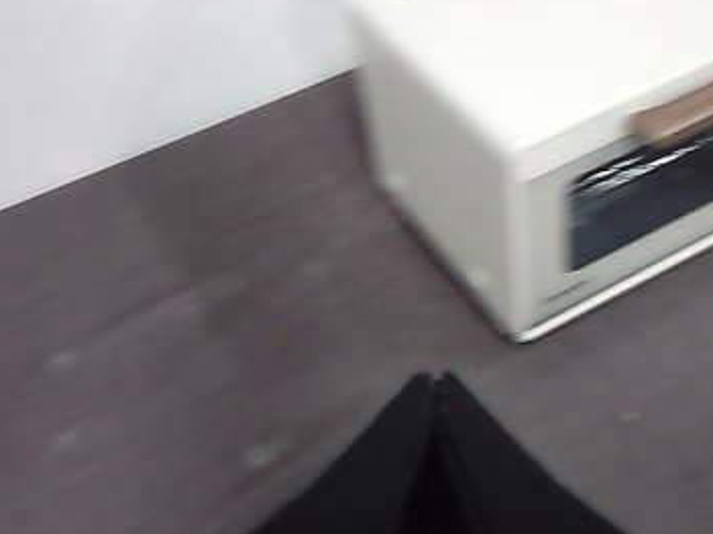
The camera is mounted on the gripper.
<question>How much left-right adjustment before the fingers are lined up with the beige handle in millimeters? Return JSON. Use signs: + is left.</question>
<answer>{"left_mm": -132}</answer>
<question>The beige handle — how far ahead of the fingertips along the approach axis in millimeters? Return JSON.</question>
<answer>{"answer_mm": 409}</answer>
